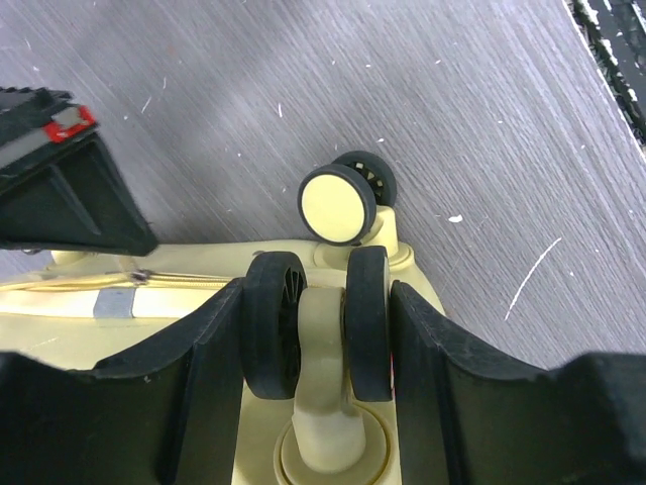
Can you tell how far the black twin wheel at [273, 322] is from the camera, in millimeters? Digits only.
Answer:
126
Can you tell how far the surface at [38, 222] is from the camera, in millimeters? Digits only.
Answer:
176
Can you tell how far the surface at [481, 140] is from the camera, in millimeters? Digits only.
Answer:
262
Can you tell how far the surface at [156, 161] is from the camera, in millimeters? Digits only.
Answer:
335
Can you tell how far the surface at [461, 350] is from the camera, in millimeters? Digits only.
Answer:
84
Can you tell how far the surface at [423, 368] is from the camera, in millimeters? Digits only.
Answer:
94
